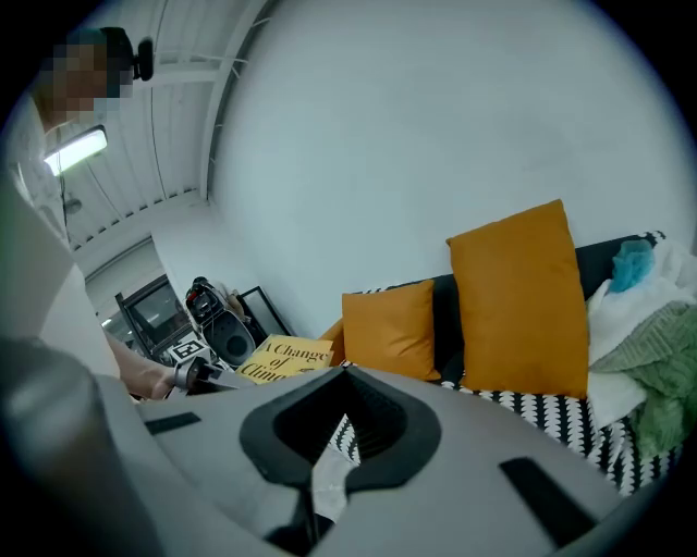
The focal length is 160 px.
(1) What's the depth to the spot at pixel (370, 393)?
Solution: Approx. 0.079 metres.
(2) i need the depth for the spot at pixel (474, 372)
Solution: Approx. 0.371 metres.
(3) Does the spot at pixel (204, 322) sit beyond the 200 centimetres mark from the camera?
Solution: No.
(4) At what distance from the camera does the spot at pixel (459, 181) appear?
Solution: Approx. 0.434 metres.
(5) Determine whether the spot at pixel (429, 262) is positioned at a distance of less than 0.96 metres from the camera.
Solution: Yes.
